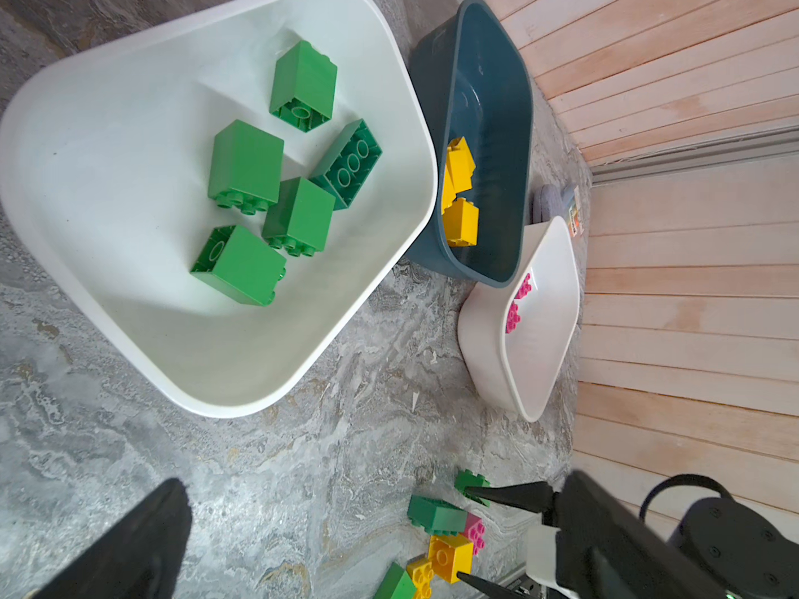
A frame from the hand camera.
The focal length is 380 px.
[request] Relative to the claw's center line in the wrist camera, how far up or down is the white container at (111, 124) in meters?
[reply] up by 0.067
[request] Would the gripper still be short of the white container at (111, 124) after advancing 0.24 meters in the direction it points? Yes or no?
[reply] no
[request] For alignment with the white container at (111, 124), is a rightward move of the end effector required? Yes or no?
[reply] no
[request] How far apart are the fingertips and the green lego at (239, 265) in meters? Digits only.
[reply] 0.155
